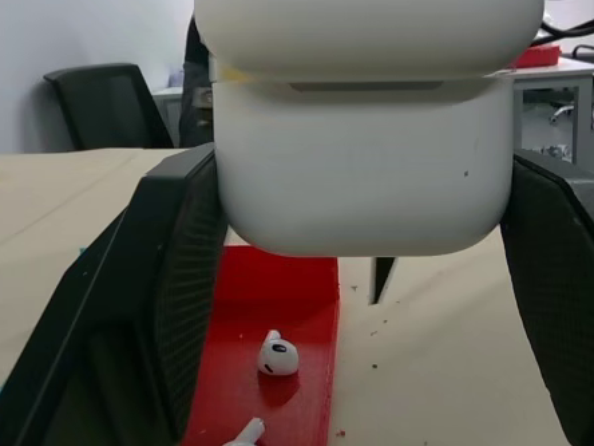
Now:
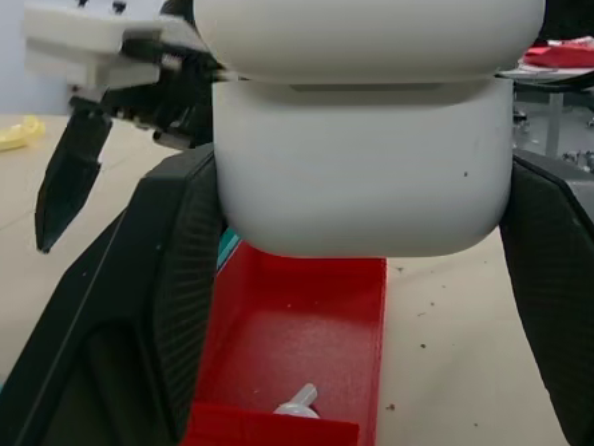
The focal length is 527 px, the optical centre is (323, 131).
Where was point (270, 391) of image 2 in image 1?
[216, 430]
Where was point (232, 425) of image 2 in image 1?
out of view
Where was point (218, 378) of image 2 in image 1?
hidden
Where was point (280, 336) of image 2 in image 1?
[230, 369]
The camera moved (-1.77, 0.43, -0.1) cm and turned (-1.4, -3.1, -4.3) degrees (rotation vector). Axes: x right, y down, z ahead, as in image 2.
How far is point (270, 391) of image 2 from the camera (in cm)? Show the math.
In image 1: (216, 430)
Lens distortion: small
Without the rotation = (216, 430) rotated by (1.4, 3.1, 4.3) degrees = (226, 403)
Disparity in x = 226 - 270 = -44 px
Pixels from centre = 226 - 323 = -97 px
Depth = (focal length * move right - pixels from centre * move ahead) / disparity = (527 * (-1.77) - (-97) * (-0.1)) / (-44) = (-932.79 - 9.7) / (-44) = -942.49 / (-44) = 21.4 cm
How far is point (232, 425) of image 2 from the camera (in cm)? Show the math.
In image 1: out of view, so can't triangulate
Estimated depth: about 15.2 cm
